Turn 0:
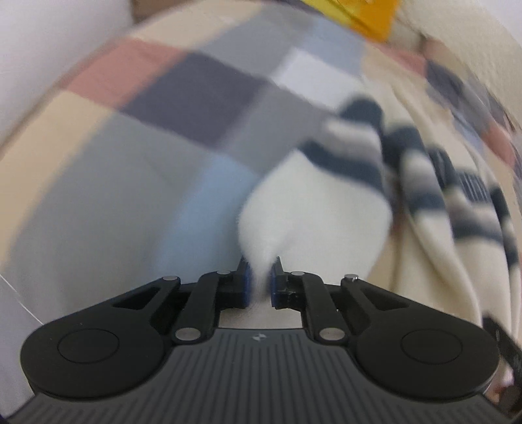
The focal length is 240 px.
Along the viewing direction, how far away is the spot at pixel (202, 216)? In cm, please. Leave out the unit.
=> 23.5
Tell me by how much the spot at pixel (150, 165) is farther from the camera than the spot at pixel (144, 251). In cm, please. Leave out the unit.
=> 4.4
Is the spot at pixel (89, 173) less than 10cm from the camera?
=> no
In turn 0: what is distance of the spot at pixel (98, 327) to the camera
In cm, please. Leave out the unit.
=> 5.5
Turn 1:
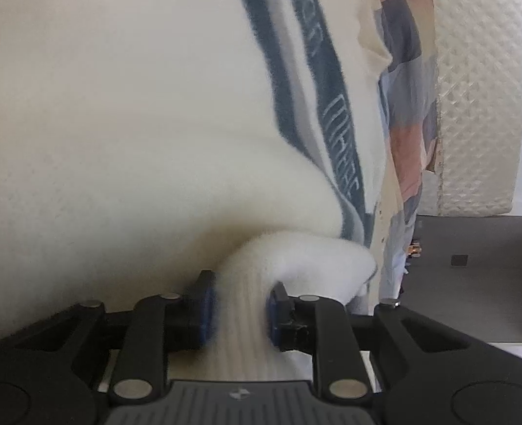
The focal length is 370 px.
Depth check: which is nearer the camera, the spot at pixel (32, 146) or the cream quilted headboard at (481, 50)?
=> spot at pixel (32, 146)
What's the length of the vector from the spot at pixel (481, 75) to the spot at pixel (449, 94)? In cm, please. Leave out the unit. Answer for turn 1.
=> 14.0
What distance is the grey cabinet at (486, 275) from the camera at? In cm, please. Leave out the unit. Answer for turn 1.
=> 162.4
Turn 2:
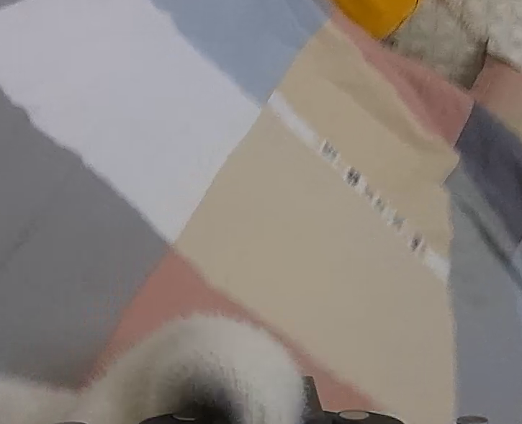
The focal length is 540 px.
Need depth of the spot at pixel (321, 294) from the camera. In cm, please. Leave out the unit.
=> 33.6
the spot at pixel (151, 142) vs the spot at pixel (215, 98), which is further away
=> spot at pixel (215, 98)
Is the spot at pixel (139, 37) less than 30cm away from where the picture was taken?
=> no
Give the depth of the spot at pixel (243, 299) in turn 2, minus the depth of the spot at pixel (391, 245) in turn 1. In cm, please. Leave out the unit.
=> -69.6
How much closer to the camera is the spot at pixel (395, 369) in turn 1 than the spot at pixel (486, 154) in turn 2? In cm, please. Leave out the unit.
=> 63.8
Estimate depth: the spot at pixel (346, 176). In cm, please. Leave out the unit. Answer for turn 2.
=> 46.7
